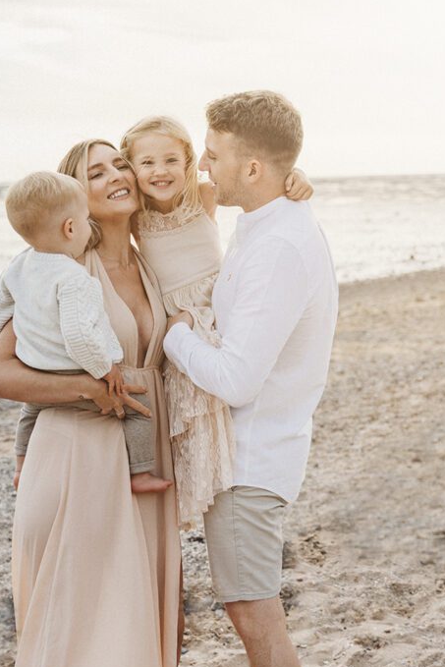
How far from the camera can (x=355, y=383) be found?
28.5 feet

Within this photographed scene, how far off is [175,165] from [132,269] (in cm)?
38

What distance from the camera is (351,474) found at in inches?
247

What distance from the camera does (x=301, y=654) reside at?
13.2 feet

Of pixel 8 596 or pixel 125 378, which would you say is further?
pixel 8 596

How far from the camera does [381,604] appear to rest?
4462mm

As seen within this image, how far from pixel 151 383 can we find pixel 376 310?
1037cm

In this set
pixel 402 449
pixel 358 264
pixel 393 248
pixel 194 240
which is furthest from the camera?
pixel 393 248

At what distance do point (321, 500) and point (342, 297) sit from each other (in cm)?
872

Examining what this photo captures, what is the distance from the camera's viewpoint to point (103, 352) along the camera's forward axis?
260 centimetres

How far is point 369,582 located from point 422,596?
0.97ft

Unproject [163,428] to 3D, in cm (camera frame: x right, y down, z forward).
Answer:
(-19, 31, 293)

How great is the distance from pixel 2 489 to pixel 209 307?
3664 mm

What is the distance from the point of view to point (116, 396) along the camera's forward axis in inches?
106

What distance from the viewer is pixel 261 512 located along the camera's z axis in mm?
2819

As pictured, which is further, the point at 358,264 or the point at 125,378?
the point at 358,264

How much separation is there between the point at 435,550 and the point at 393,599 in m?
0.68

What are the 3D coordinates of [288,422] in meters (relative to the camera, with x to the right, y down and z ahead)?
(0.21, 0.28, 2.86)

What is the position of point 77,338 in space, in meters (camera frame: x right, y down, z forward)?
(-0.41, 0.01, 2.58)

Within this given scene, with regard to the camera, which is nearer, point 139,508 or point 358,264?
point 139,508

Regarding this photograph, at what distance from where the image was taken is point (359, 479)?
6181mm

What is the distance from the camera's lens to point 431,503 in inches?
225

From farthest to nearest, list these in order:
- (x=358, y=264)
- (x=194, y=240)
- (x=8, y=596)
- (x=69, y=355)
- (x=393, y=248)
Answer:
(x=393, y=248)
(x=358, y=264)
(x=8, y=596)
(x=194, y=240)
(x=69, y=355)
